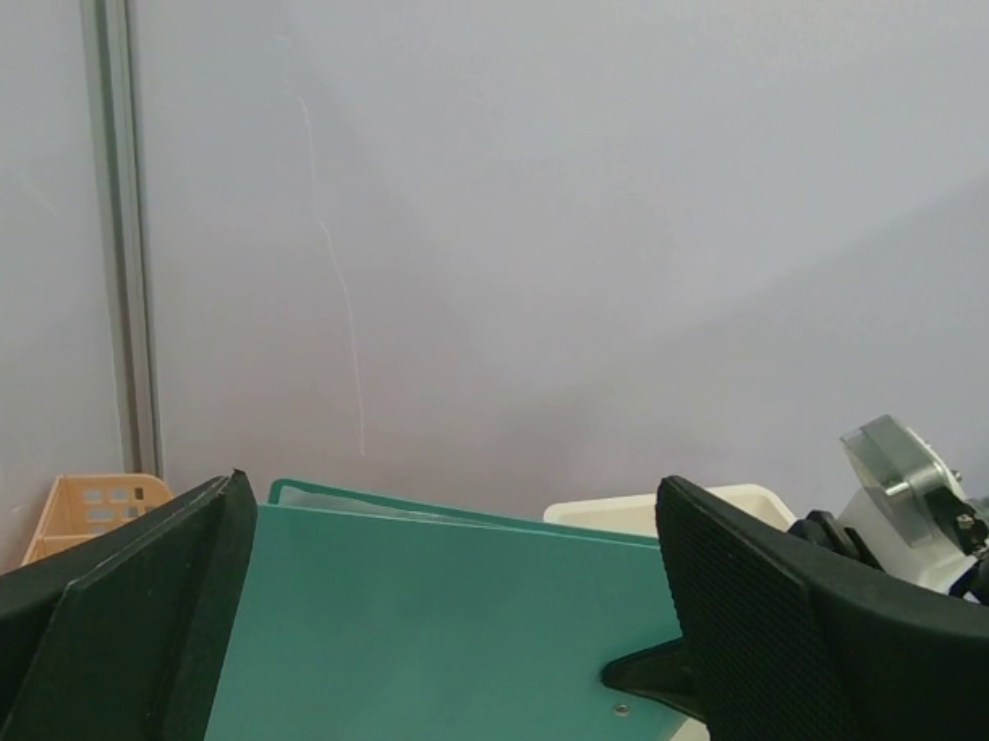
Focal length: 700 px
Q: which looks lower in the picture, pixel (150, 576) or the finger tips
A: Pixel (150, 576).
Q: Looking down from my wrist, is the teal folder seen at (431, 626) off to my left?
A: Yes.
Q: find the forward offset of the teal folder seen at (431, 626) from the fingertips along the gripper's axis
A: 3.6 cm.
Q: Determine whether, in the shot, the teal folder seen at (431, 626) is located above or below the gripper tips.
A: Below.
